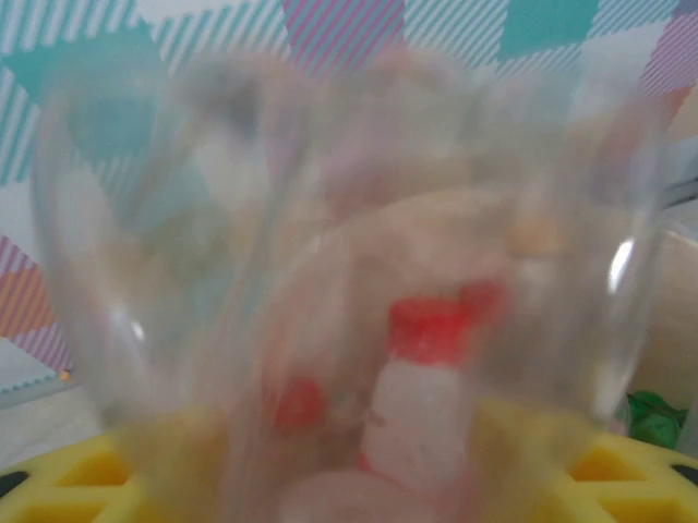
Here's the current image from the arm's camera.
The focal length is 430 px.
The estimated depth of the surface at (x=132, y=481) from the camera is 6.1 cm.
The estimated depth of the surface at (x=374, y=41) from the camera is 31.9 cm.
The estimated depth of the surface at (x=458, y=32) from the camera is 33.3 cm.
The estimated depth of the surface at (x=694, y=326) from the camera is 20.5 cm.
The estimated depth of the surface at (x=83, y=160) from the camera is 32.7 cm.
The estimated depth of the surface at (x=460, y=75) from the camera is 37.5 cm.
